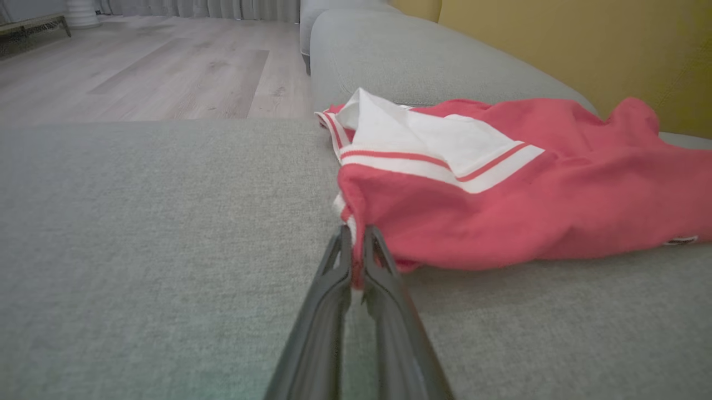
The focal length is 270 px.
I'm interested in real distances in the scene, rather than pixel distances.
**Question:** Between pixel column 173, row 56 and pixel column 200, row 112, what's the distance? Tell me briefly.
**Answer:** Around 913 millimetres.

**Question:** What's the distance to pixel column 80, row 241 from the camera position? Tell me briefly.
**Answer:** Estimated at 124 millimetres.

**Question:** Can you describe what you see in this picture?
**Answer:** My gripper is holding the edge of a red and white piece of fabric that lies on a grey upholstered surface, with a wooden floor in the background.

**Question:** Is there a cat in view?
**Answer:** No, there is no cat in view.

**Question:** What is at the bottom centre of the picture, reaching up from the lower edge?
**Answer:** Your question points to my gripper's fingers.

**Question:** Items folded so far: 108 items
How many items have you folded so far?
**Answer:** 108 items

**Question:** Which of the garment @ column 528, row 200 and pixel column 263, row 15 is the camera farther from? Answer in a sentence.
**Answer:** I'd go with pixel column 263, row 15.

